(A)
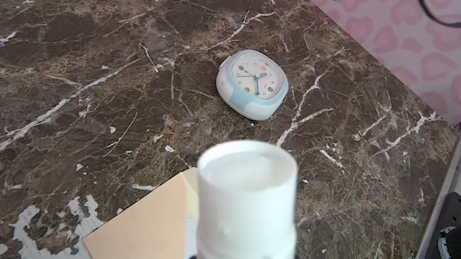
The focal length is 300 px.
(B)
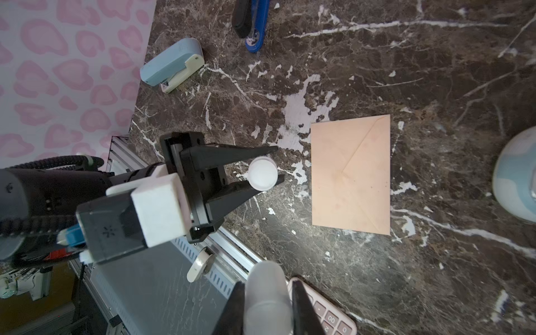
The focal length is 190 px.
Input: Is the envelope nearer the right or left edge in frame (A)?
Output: Left.
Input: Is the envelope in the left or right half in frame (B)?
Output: Right.
